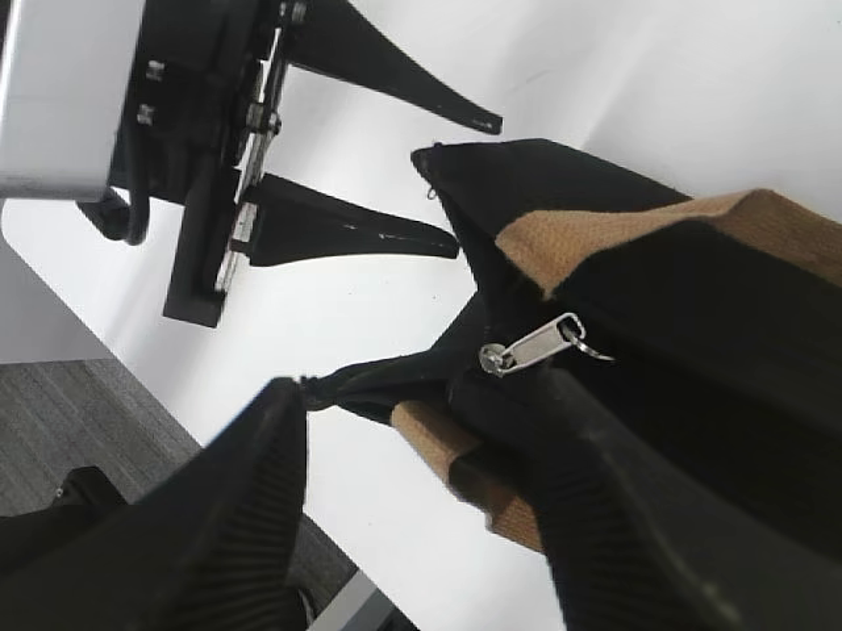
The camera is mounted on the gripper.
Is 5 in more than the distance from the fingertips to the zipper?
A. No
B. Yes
B. Yes
